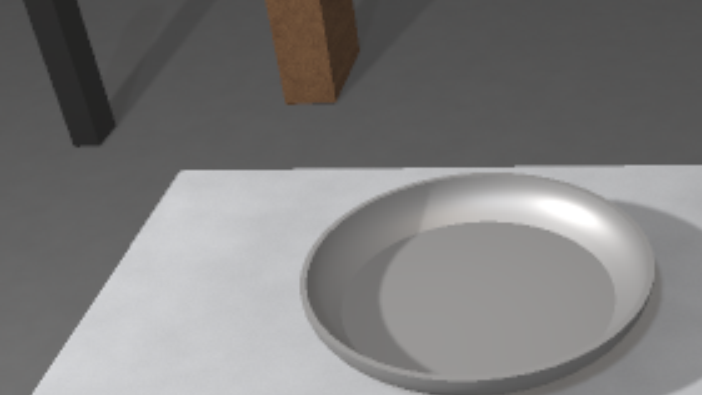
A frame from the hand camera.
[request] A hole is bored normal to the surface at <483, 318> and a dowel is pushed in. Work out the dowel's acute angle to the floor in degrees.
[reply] 90
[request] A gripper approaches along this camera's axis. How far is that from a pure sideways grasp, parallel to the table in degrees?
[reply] 31
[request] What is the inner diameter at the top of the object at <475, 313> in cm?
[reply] 11.2
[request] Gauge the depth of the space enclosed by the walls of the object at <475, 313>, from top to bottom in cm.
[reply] 1.4
